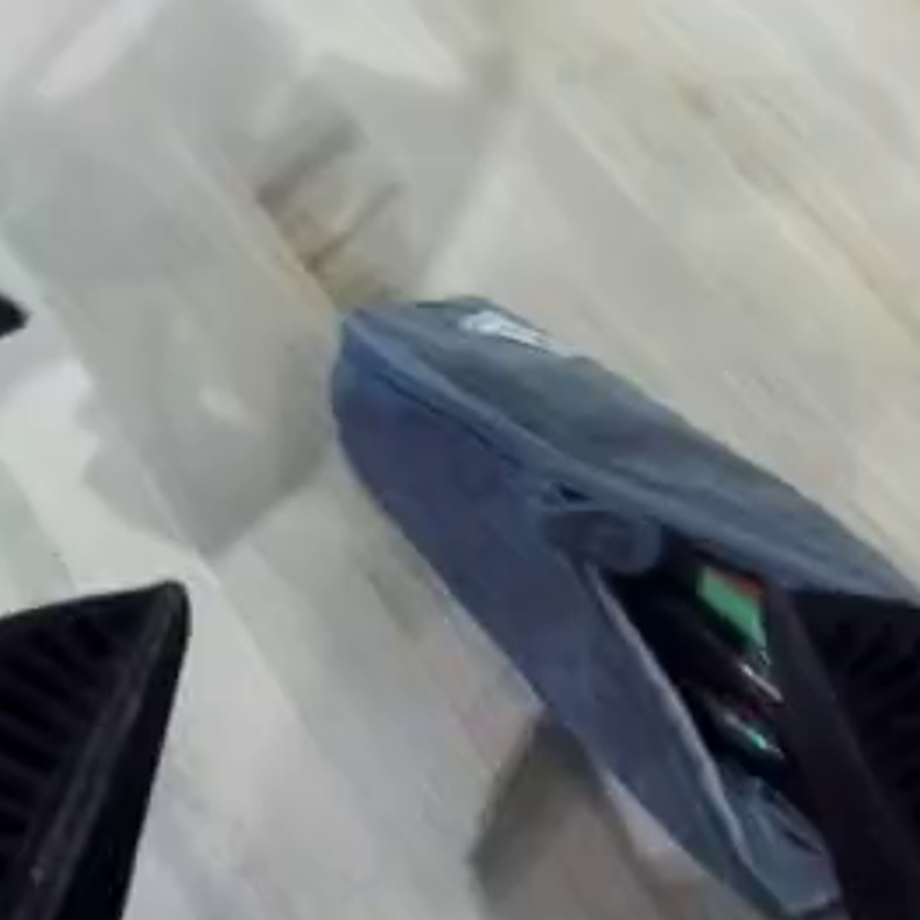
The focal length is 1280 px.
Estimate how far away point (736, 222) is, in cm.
43.3
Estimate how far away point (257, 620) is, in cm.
45.1
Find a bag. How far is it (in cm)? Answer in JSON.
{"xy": [550, 484], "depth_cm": 33.8}
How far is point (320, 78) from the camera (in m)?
0.485
